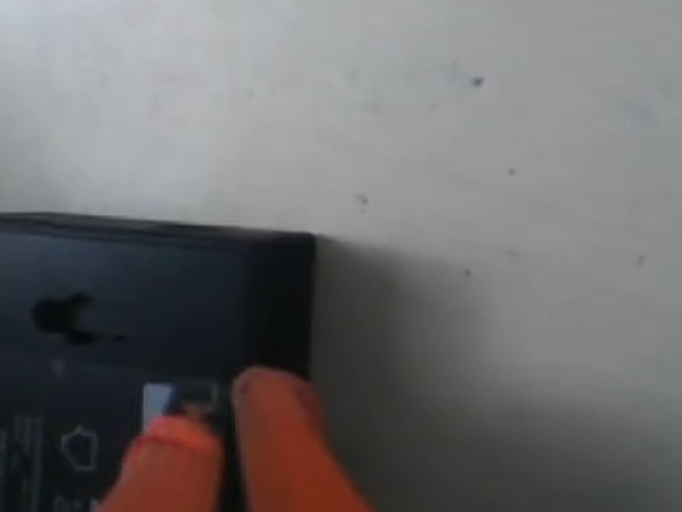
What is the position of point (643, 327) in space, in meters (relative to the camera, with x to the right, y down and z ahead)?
(0.039, 0.009, 0.135)

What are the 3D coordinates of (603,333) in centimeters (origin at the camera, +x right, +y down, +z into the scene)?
(3.5, 1.0, 13.7)

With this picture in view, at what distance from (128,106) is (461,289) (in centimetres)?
6.3

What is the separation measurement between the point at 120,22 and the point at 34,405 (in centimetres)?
6.6

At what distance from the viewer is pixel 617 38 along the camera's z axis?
0.440 feet

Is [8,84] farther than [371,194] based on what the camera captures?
Yes

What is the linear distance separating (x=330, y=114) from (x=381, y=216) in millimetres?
17

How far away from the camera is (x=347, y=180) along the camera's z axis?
148mm

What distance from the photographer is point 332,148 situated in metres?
0.149

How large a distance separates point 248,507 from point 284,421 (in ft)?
0.048

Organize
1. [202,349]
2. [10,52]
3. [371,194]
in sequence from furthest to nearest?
[10,52] > [371,194] > [202,349]

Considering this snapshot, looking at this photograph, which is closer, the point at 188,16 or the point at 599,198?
the point at 599,198

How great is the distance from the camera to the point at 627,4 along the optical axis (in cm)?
13.3

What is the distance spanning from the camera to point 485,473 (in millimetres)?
144

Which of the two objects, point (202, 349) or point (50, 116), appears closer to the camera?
point (202, 349)

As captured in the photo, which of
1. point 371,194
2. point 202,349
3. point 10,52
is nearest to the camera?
point 202,349

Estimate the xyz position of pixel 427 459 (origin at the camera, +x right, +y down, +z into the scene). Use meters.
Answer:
(0.012, 0.029, 0.146)

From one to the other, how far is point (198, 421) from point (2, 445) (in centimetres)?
4.8

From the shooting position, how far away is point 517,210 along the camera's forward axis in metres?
0.140

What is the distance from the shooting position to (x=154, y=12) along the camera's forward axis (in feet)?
0.519

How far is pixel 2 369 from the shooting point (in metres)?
0.136

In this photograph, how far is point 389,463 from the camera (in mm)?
148

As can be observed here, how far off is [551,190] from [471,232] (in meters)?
0.012
